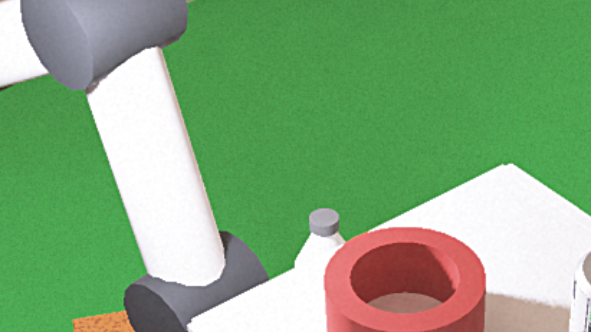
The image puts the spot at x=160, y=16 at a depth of 126 centimetres.
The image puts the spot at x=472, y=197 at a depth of 107 centimetres.
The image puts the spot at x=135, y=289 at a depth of 137 centimetres.
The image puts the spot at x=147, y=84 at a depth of 127 centimetres.
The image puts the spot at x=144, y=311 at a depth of 138 centimetres.
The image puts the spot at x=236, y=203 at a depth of 299 centimetres.
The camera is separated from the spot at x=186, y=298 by 134 centimetres.
